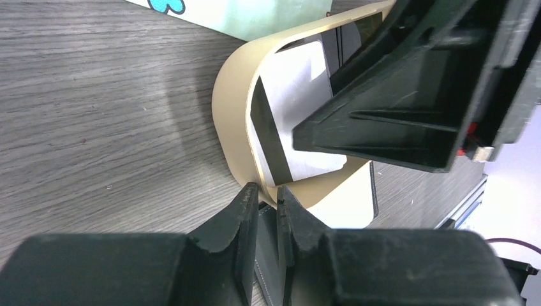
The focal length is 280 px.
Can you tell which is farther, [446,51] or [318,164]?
[318,164]

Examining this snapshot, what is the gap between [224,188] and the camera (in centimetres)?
17.8

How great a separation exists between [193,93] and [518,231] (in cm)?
81.6

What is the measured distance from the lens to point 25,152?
111 mm

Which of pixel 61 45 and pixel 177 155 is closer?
pixel 61 45

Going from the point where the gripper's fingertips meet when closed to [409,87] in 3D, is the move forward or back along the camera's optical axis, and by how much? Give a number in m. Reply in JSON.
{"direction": "back", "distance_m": 0.022}

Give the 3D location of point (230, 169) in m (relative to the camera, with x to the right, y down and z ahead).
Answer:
(-0.023, 0.009, 0.162)

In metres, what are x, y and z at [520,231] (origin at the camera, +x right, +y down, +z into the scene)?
(0.579, 0.177, 0.632)

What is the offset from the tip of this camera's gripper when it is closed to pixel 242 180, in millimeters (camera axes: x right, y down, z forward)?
(-13, -4, 6)

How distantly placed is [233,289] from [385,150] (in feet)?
0.38

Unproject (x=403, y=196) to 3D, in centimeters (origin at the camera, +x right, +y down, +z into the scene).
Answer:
(17.7, 5.6, 36.5)

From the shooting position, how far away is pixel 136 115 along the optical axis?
5.29 inches

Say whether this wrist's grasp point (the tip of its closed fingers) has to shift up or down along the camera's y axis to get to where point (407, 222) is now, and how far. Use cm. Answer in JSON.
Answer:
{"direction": "down", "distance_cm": 8.1}

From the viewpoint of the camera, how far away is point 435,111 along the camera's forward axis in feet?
0.43

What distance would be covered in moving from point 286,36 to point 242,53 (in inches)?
0.92

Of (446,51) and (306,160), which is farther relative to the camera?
(306,160)

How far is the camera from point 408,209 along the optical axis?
0.39m

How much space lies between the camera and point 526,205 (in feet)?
2.00

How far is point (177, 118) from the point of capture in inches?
5.80

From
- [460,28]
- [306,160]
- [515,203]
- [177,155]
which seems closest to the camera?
[460,28]

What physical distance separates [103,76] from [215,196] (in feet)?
0.30

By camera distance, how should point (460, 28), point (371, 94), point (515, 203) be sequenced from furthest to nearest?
point (515, 203)
point (371, 94)
point (460, 28)

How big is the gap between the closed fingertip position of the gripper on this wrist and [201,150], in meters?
0.04

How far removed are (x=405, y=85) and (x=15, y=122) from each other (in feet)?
0.54

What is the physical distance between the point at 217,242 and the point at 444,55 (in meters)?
0.12

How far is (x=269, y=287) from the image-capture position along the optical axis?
22.5 centimetres

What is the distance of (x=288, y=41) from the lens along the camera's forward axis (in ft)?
0.42
